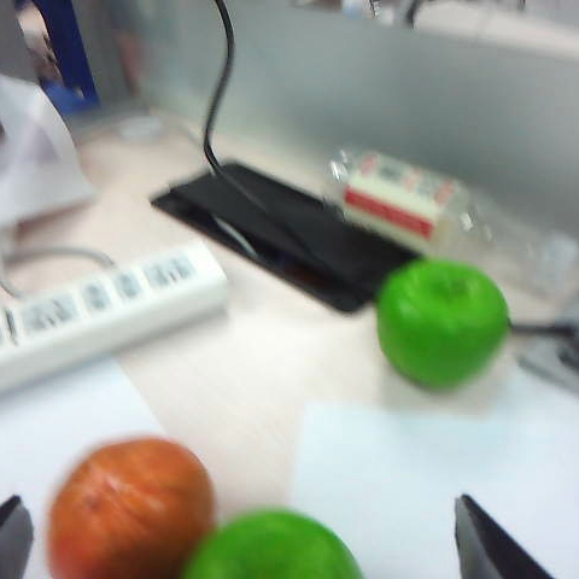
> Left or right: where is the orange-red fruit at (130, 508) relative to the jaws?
left
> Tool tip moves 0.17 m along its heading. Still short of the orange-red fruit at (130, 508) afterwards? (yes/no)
no
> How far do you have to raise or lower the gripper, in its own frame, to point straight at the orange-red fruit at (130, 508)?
down 0.120 m
